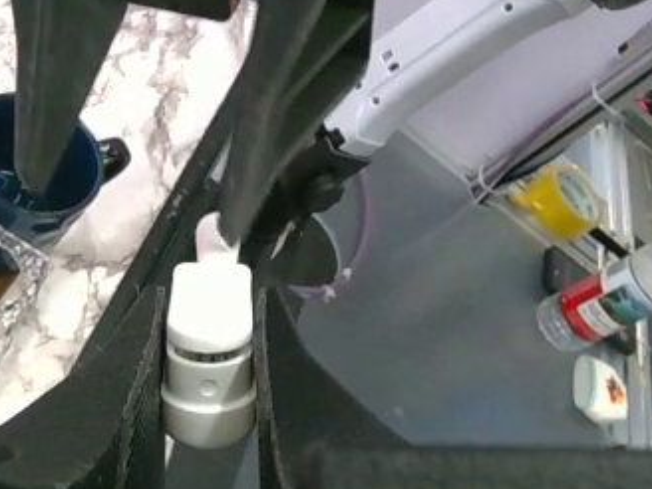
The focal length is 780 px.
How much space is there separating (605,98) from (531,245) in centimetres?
20.9

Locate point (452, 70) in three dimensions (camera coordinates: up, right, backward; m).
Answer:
(0.123, 0.088, -0.554)

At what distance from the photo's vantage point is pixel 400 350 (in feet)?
2.429

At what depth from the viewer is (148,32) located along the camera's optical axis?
73.7 cm

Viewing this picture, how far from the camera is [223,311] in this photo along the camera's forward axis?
0.408 ft

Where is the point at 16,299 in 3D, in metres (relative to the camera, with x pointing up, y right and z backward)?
(-0.030, -0.168, -0.411)

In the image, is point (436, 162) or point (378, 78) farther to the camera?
point (436, 162)

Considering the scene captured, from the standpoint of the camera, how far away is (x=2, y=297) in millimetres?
410

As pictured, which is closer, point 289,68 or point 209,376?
point 209,376

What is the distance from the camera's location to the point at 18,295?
413mm

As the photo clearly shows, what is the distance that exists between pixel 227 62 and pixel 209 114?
82 millimetres

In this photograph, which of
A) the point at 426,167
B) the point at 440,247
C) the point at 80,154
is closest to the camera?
the point at 80,154

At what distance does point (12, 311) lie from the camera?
0.408 m

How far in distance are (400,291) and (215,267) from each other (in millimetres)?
654

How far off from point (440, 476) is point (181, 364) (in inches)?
3.46

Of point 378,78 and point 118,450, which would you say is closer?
point 118,450

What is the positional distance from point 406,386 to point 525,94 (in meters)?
0.369

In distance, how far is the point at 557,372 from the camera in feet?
2.877

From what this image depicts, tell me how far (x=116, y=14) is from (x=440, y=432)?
55.7 centimetres

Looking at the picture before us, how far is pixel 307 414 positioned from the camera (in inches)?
3.46

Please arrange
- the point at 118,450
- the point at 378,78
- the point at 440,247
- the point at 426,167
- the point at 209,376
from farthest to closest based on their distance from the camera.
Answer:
1. the point at 426,167
2. the point at 440,247
3. the point at 378,78
4. the point at 209,376
5. the point at 118,450

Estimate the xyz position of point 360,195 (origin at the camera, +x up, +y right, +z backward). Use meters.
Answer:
(0.051, 0.035, -0.818)

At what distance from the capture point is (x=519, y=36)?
538mm
